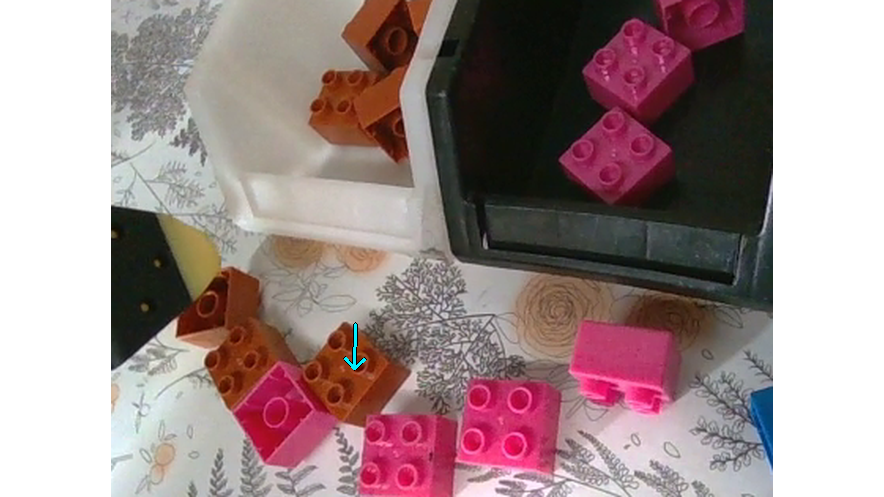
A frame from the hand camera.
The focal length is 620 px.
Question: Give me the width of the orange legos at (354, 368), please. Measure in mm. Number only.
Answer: 36

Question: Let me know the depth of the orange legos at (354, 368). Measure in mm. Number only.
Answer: 252

